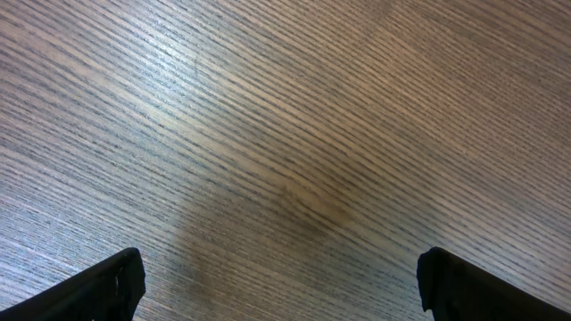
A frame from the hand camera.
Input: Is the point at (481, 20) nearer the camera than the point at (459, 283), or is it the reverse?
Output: the point at (459, 283)
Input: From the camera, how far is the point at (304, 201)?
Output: about 5 inches
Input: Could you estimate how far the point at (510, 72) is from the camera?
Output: about 5 inches
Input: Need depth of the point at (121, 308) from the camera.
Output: about 3 inches
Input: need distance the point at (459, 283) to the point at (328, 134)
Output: about 3 inches
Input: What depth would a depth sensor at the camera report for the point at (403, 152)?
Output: about 5 inches
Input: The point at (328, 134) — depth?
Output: about 5 inches
